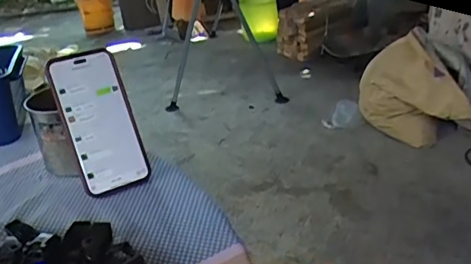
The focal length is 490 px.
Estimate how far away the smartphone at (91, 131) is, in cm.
55.1
